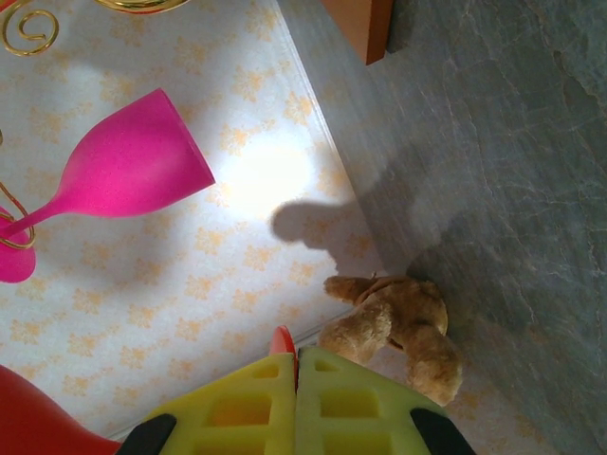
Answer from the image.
What's the z-distance of the point at 572,231 from the camera?
A) 32.1cm
B) 21.0cm

B) 21.0cm

Find the distance between the point at 455,39 and the camera.
A) 10.7cm
B) 22.5cm
C) 15.5cm
D) 7.4cm

B) 22.5cm

The point at 211,143 — depth?
A) 62.8cm
B) 116.3cm

A) 62.8cm

How far off is the point at 552,315 from whoever took this picture?
A) 26.7cm
B) 53.7cm

A) 26.7cm

Give me the direct distance from the point at 211,143 to the point at 199,375.
A) 131.3cm
B) 47.0cm
C) 93.2cm
D) 66.2cm

B) 47.0cm

